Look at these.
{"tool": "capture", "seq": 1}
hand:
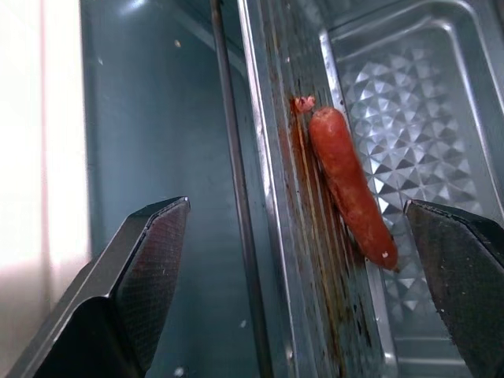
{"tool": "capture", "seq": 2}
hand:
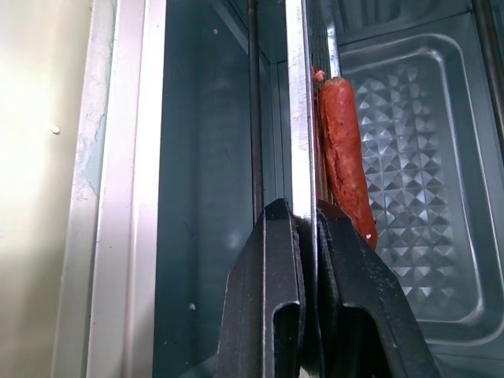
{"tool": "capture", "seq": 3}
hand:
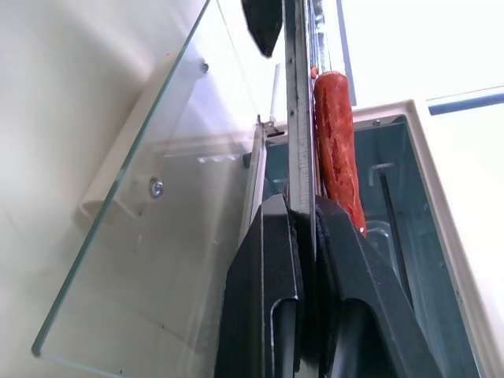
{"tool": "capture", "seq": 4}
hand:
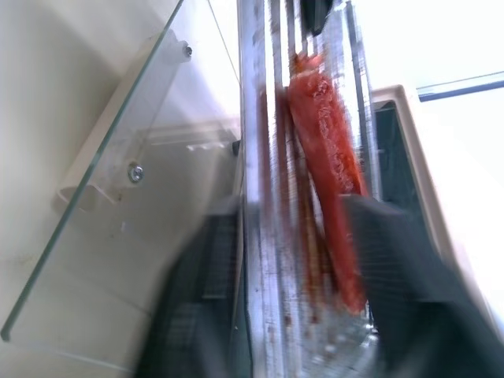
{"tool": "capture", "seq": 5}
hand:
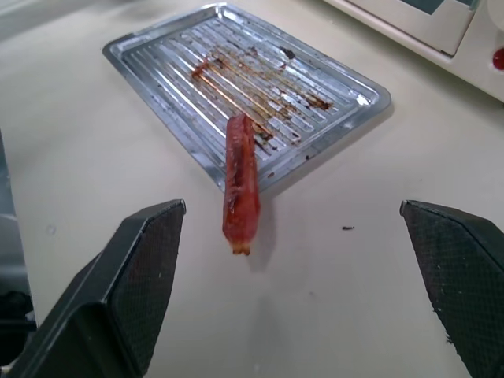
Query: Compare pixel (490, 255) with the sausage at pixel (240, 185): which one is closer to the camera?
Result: Pixel (490, 255).
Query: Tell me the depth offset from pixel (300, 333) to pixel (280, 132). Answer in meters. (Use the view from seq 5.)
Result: About 0.082m.
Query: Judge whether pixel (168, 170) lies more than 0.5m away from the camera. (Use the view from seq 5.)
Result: No.
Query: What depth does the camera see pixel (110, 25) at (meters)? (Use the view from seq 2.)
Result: About 0.112m.
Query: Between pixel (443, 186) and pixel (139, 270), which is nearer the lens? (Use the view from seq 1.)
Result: Pixel (139, 270).
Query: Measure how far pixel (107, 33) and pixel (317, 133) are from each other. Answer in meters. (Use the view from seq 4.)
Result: About 0.182m.
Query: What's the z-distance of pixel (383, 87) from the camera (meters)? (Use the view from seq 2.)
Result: About 0.276m.
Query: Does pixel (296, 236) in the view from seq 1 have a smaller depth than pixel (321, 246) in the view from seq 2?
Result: No.
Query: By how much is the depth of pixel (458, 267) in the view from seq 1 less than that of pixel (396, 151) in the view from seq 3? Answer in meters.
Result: 0.206m.
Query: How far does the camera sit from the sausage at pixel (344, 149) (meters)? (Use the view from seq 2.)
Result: About 0.113m.
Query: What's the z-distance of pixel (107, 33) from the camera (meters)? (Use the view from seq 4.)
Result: About 0.214m.
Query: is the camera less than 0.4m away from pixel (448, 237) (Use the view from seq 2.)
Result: Yes.
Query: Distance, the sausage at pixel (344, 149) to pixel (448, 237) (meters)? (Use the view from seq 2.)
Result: About 0.180m.
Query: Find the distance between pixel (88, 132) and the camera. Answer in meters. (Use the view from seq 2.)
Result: About 0.100m.
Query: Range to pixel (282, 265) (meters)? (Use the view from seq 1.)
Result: About 0.087m.
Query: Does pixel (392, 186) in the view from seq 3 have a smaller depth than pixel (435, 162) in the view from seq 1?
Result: No.
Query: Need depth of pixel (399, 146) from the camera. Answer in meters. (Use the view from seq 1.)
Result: About 0.201m.
